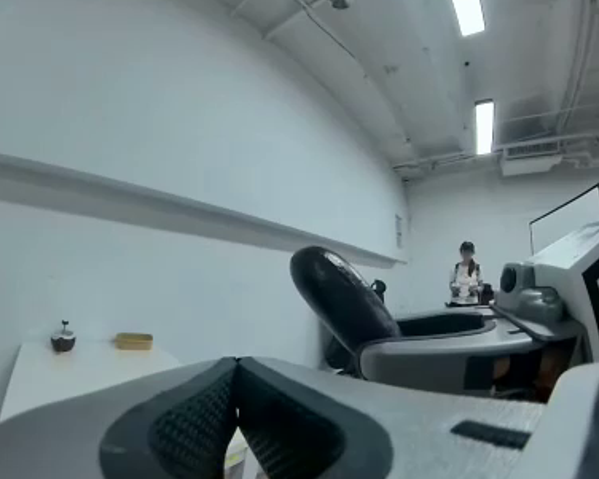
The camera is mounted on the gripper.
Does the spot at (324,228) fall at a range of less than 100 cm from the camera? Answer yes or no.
No.

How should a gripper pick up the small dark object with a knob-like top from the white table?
Close the fingers gently around its wider body and lift it straight up, keeping it upright.

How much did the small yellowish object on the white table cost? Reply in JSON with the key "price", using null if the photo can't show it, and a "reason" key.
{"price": null, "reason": "The photo doesn't show what it cost."}

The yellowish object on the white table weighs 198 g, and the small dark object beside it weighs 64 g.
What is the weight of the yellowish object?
198 g

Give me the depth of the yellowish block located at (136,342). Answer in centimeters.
86

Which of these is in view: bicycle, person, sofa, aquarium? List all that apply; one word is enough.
Person

